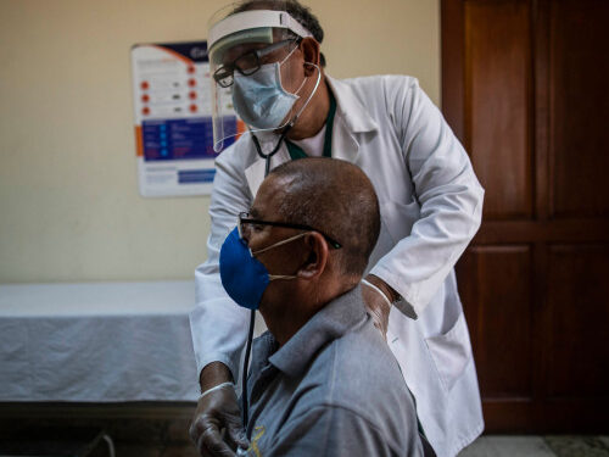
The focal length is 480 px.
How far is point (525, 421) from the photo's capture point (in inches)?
95.6

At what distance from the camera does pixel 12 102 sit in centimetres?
247

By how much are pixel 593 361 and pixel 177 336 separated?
2002 millimetres

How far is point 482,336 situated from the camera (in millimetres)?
2395

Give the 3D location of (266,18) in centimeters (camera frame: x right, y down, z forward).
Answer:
(-8, -45, 103)

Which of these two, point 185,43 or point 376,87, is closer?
point 376,87

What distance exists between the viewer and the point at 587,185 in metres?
2.33

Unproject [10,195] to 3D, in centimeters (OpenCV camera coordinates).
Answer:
(-154, -17, 251)

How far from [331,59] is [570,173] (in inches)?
50.3

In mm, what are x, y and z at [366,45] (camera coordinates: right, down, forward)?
(295, -877, 2316)

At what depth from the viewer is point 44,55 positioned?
2427mm

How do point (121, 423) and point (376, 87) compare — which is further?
point (121, 423)

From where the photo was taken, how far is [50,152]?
2472 mm

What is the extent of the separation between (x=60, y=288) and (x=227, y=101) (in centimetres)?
122

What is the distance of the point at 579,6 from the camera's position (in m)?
2.26

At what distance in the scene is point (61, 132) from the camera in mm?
2459

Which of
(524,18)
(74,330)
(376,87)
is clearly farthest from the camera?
(524,18)

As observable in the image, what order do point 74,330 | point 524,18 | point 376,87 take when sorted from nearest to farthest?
point 376,87, point 74,330, point 524,18

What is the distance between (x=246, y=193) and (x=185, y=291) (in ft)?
3.45

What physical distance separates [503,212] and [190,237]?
156 cm

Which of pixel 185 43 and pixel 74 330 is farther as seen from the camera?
pixel 185 43

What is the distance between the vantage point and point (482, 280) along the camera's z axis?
238 centimetres

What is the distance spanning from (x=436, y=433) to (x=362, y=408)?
1.86 feet
